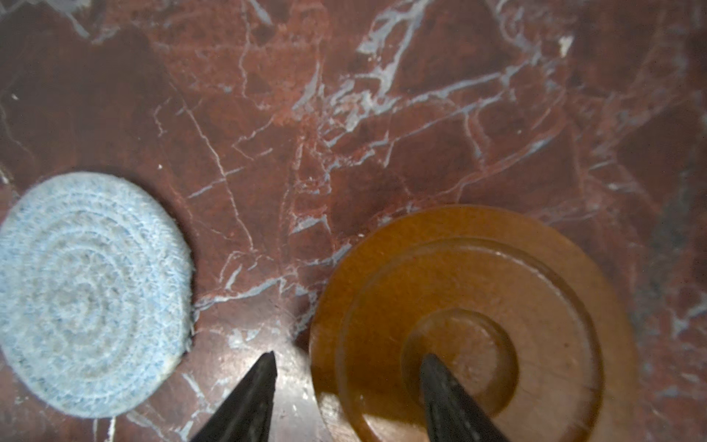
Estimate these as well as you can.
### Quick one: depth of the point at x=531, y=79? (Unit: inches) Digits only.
3.5

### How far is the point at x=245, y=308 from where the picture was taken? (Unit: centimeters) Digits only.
11.0

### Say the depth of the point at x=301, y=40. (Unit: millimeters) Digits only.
100

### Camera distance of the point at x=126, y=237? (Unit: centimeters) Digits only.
10.9

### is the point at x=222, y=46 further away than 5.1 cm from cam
Yes

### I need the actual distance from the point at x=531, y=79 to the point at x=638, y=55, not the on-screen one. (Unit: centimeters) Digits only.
3.3

